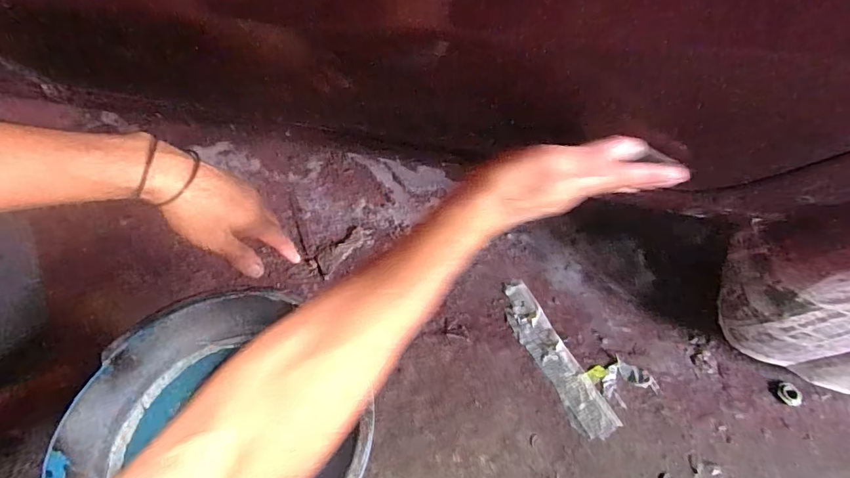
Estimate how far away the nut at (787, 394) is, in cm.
66.2
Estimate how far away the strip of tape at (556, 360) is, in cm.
69.2
